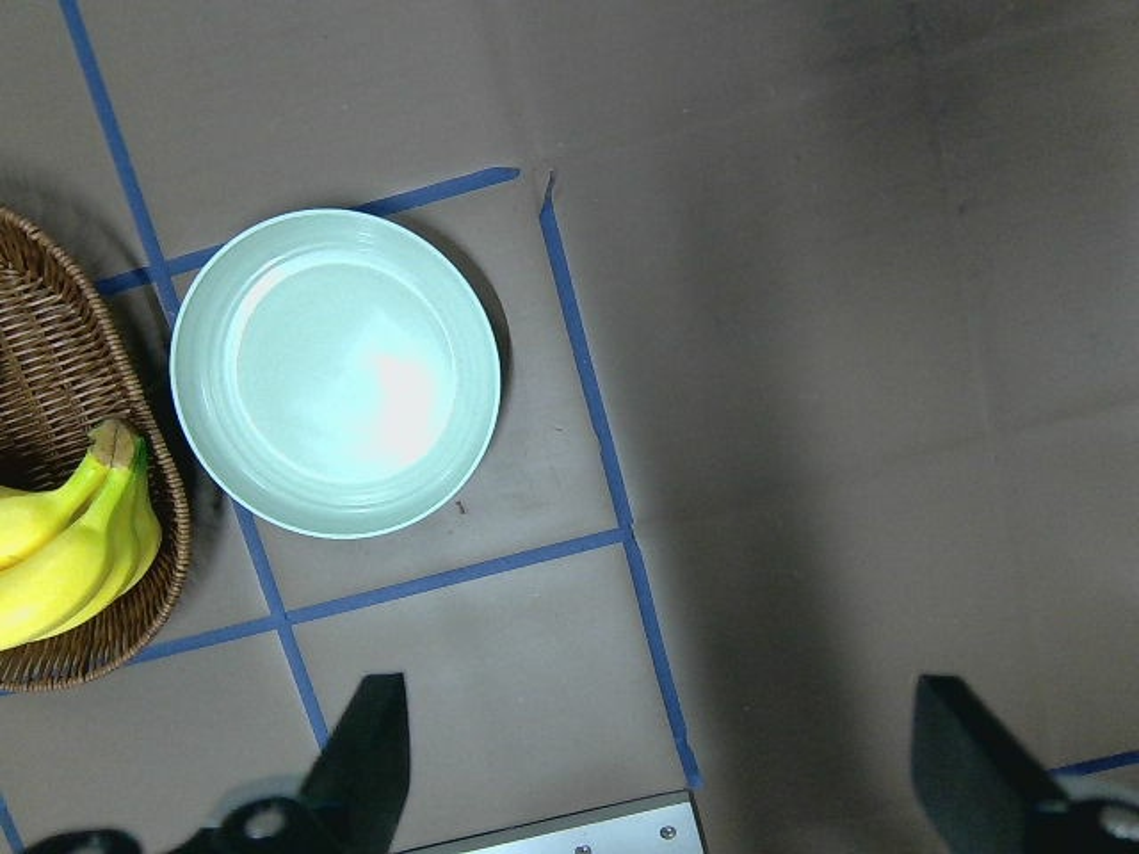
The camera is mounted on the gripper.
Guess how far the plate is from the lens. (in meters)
0.510 meters
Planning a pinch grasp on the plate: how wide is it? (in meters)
0.194 meters
